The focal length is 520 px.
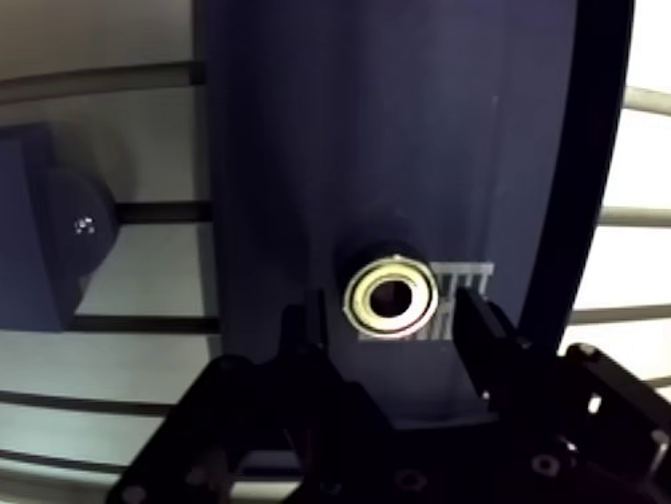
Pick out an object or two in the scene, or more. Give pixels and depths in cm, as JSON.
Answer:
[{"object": "bearing", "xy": [390, 298], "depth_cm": 18.6}]

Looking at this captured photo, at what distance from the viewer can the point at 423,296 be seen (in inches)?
7.19

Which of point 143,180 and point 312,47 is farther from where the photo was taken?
point 143,180

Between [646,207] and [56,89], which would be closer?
[56,89]

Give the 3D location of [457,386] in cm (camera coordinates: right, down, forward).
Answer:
(5.4, 5.9, 21.8)

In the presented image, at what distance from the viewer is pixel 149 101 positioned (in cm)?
16.0

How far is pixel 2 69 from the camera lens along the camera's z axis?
14.6 centimetres

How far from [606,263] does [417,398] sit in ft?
0.337

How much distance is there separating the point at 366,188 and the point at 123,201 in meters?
0.087

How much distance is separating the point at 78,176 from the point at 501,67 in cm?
14.8

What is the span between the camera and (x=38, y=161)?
0.150 metres

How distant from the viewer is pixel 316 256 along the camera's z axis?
18.3 centimetres

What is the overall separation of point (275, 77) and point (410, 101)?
44 millimetres

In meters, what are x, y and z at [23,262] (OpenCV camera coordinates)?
(-0.108, 0.003, 0.155)

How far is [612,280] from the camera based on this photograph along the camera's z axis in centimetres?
20.7

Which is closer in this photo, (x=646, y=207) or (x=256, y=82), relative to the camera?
(x=256, y=82)

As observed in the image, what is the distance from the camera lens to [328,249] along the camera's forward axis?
7.19 inches

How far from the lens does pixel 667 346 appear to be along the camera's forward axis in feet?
0.757
